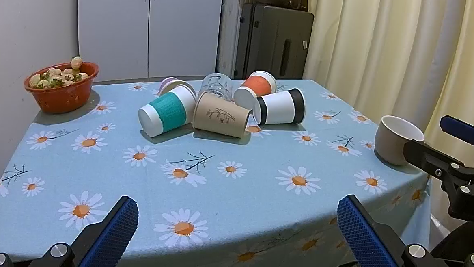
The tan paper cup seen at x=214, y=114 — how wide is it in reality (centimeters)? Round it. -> Approximately 6 cm.
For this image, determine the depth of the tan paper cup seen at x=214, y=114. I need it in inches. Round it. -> Estimated at 16 in.
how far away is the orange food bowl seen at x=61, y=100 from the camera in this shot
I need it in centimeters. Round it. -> It's roughly 41 cm from the lens.
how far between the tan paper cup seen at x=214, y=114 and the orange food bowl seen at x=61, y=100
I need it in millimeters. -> I get 321 mm.
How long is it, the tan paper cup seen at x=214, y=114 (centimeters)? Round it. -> Approximately 9 cm.
